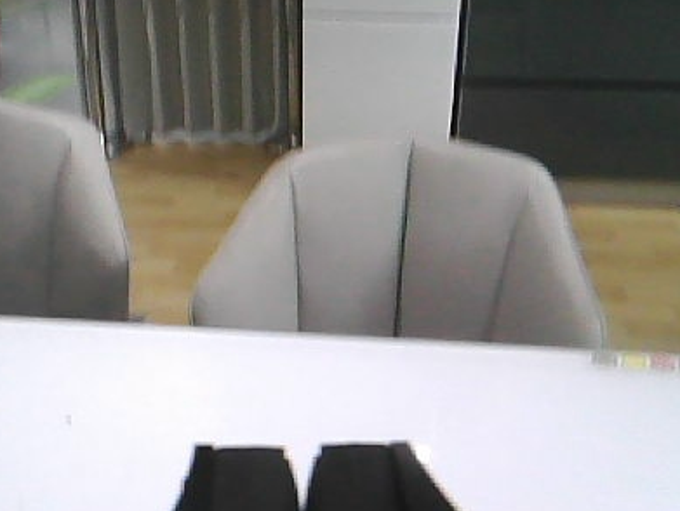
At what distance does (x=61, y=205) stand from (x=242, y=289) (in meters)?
0.32

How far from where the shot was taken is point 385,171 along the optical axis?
3.577 feet

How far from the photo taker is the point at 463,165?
106.8cm

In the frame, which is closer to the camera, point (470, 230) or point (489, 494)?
point (489, 494)

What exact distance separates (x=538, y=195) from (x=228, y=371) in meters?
0.43

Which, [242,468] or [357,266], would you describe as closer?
[242,468]

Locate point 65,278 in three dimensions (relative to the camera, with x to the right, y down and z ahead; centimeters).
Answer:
(-38.5, 3.3, 118.0)

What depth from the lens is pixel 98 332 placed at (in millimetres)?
927

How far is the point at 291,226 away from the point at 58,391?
37.3 cm

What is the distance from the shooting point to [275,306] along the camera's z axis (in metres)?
1.06

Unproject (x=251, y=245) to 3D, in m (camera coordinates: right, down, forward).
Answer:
(-0.109, -0.012, 1.049)

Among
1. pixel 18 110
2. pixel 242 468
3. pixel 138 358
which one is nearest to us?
pixel 242 468

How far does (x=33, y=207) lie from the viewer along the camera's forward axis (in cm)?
119.9

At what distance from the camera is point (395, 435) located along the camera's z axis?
0.77m

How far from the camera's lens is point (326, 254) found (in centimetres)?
108.3

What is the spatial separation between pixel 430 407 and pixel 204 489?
727 millimetres

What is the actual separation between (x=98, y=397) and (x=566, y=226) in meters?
0.56

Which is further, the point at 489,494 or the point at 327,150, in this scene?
the point at 327,150

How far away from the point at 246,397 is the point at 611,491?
1.096ft

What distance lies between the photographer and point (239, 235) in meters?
1.06

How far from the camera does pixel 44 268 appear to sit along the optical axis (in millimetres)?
1205

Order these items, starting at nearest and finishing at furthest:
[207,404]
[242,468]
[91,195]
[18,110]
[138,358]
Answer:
[242,468]
[207,404]
[138,358]
[91,195]
[18,110]

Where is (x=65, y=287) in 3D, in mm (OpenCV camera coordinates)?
(-386, 45, 1182)
